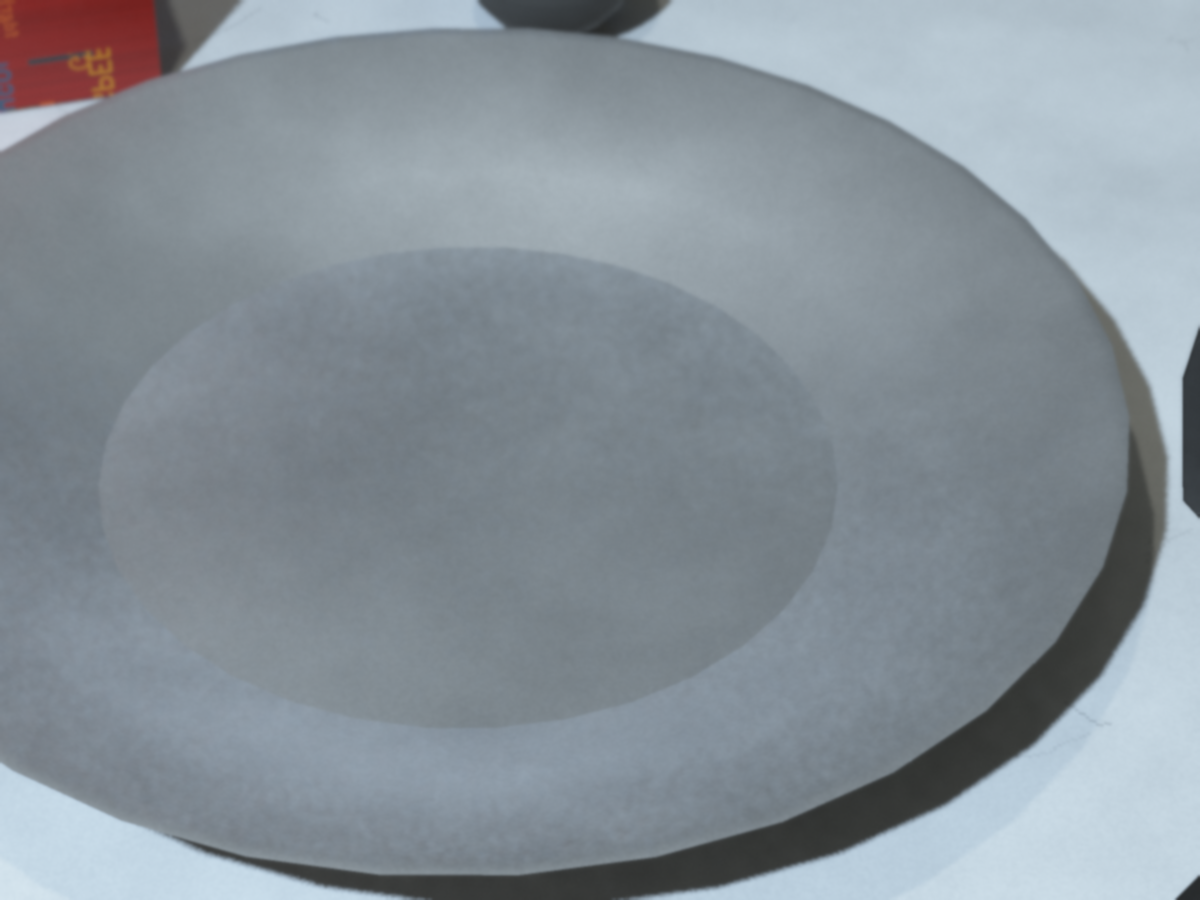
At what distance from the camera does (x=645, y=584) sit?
0.486 metres

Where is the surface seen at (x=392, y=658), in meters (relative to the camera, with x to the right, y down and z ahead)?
(-0.034, 0.034, 0.472)

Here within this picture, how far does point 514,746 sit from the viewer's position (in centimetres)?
45.4

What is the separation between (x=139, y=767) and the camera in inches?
17.01

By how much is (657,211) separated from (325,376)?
0.256 feet

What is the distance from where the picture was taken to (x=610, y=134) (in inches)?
22.48

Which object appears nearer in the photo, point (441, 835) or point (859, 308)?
point (441, 835)

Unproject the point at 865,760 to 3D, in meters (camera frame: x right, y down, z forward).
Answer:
(0.040, 0.047, 0.430)

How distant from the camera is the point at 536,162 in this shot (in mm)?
570

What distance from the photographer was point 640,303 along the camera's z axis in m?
0.547

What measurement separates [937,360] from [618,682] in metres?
0.096

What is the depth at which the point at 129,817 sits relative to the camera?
417 millimetres

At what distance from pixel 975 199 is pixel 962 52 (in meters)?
0.092

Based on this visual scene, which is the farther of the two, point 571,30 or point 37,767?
point 571,30

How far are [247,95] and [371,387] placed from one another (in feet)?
0.259

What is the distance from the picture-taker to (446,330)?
53.9 cm

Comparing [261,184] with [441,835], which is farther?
[261,184]
